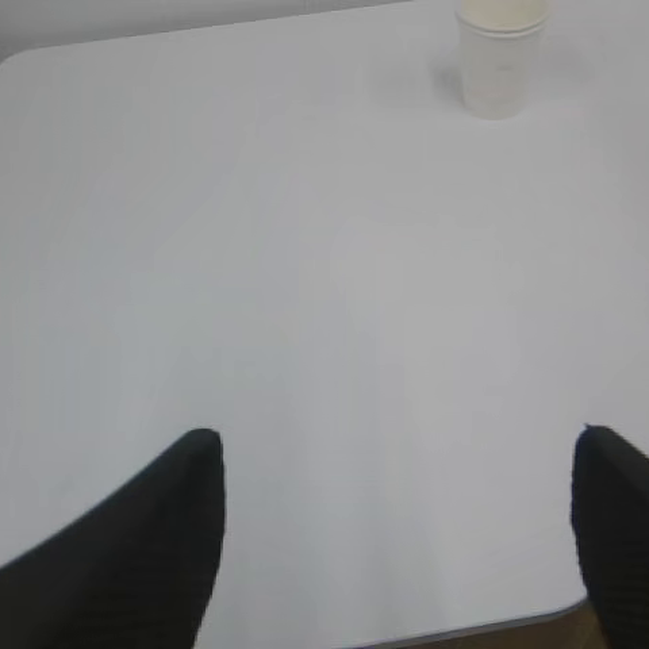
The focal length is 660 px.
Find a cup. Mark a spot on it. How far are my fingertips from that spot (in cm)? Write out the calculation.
Where the fingertips would meet: at (397, 477), depth ≈ 12.0 cm
Cup: at (500, 30), depth ≈ 49.6 cm
Ahead = object depth - fingertip depth = 49.6 - 12.0 = 37.6 cm
Right of the fingertips ≈ 8.4 cm
Down from the fingertips ≈ -23.3 cm
Total distance = sqrt(ahead^2 + right^2 + down^2) = sqrt(37.6^2 + 8.4^2 + (-23.3)^2) = 45.0 cm
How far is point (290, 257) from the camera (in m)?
0.479
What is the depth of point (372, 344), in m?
0.426
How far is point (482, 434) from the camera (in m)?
0.381
